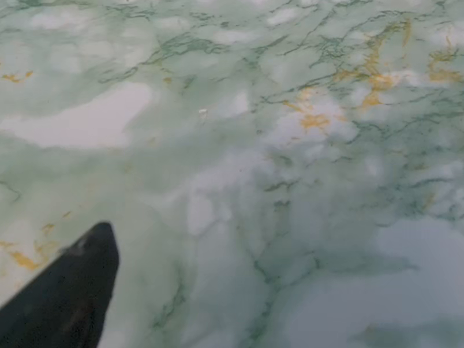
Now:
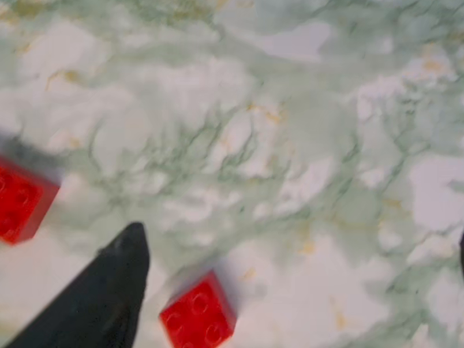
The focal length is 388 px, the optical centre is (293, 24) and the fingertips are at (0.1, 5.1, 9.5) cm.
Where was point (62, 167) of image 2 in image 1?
out of view
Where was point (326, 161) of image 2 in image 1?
[117, 336]
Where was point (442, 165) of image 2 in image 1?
[346, 298]
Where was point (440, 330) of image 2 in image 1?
out of view
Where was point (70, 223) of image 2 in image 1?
out of view
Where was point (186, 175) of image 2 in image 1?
out of view
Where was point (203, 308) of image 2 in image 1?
out of view
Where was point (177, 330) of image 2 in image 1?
out of view
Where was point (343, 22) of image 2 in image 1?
[172, 80]
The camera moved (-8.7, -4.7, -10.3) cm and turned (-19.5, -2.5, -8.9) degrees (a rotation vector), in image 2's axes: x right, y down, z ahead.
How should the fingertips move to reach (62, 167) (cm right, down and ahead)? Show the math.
Match in image 1: out of view, so can't triangulate
Estimated depth ~ 25.1 cm
Right of the camera ~ -15.1 cm
Down from the camera ~ 8.7 cm
Offset = (right, down, depth) - fingertips = (-15.1, 8.7, 25.1) - (0.1, 5.1, 9.5) = (-15.2, 3.6, 15.6) cm
Would the fingertips close on that exact spot? no
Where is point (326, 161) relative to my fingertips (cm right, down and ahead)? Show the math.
Match in image 1: (117, 336)
Lens distortion: small
Without the rotation = (117, 336) rotated by (19.5, 2.5, 8.9) degrees = (135, 135)
Parallax in x = 135 - 326 = -191 px
Pixels from centre = 135 - 293 = -158 px
Depth = (focal length * move right - pixels from centre * move ahead) / parallax = (388 * (-8.7) - (-158) * (-10.3)) / (-191) = (-3375.6 - 1627.4) / (-191) = -5003 / (-191) = 26.2 cm
Right of the camera ~ 2.2 cm
Down from the camera ~ 8.6 cm
Offset = (right, down, depth) - fingertips = (2.2, 8.6, 26.2) - (0.1, 5.1, 9.5) = (2.1, 3.5, 16.7) cm
Would the fingertips close on that exact spot? no
